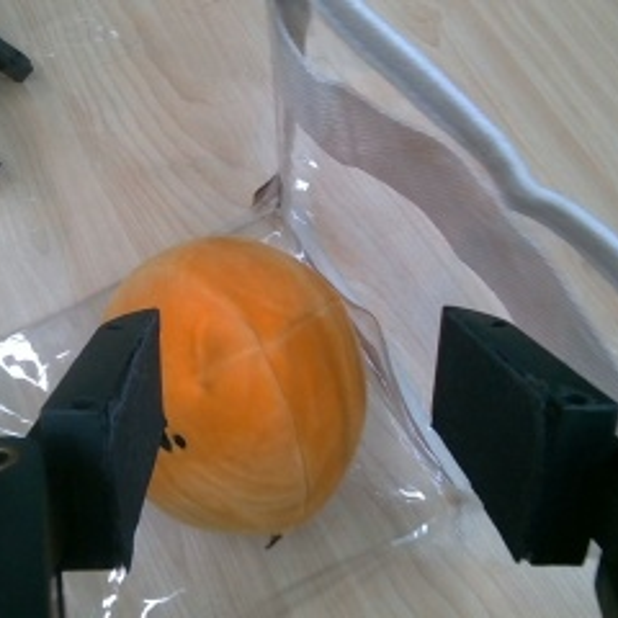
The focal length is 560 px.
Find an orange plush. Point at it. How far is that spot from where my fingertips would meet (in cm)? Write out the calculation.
Where the fingertips would meet: at (295, 341), depth ≈ 11.2 cm
Orange plush: at (261, 361), depth ≈ 18.7 cm
Ahead = object depth - fingertip depth = 18.7 - 11.2 = 7.5 cm
Right of the fingertips ≈ -0.6 cm
Down from the fingertips ≈ 1.1 cm
Distance = √(ahead² + right² + down²) = √(7.5² + (-0.6)² + 1.1²) = 7.6 cm
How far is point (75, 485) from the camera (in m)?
0.070
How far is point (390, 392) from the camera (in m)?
0.312
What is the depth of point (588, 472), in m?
0.070
